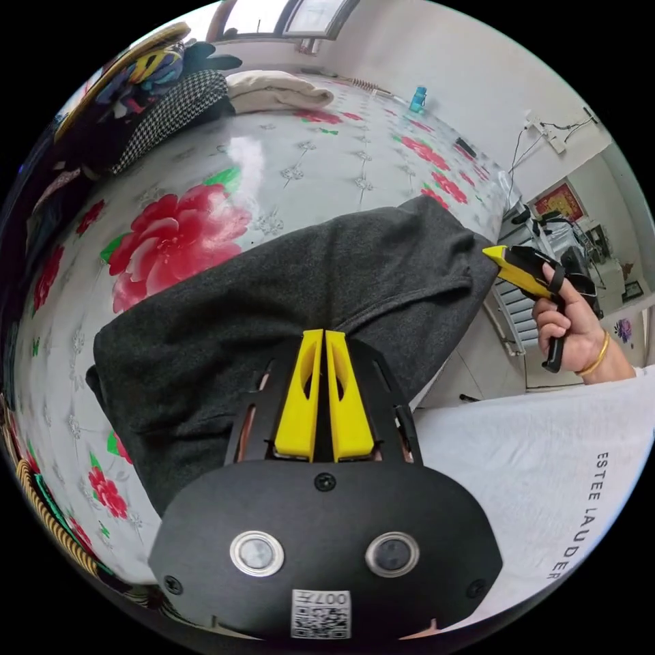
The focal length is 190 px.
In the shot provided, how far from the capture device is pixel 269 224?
0.690 ft

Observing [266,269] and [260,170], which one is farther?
[260,170]

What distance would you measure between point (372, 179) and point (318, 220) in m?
0.184

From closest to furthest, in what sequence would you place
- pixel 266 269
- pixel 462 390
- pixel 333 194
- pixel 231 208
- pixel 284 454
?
pixel 284 454 < pixel 266 269 < pixel 231 208 < pixel 333 194 < pixel 462 390

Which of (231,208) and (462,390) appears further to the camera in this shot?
(462,390)

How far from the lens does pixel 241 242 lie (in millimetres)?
196

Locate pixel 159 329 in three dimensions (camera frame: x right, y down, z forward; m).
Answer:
(-0.148, -0.003, 0.127)

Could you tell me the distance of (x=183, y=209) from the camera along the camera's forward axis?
186mm

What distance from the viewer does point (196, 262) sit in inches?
7.03

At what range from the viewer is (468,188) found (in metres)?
0.457

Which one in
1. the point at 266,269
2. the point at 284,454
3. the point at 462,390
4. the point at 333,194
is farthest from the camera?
the point at 462,390

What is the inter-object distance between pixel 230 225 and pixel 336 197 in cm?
16.1

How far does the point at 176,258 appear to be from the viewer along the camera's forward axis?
17.3cm

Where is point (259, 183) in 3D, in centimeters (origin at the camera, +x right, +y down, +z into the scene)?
(-10.3, -22.0, 22.2)

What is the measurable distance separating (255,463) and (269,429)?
1.7 cm

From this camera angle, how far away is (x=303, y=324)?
189 millimetres

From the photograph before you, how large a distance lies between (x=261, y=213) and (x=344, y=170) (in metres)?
0.196

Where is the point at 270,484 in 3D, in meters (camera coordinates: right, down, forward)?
(-0.017, 0.044, 0.044)

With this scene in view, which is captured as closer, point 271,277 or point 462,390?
point 271,277

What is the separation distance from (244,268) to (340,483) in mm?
175

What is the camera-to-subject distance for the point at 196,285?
0.478 ft

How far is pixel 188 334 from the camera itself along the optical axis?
0.145 m

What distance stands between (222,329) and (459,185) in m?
0.773
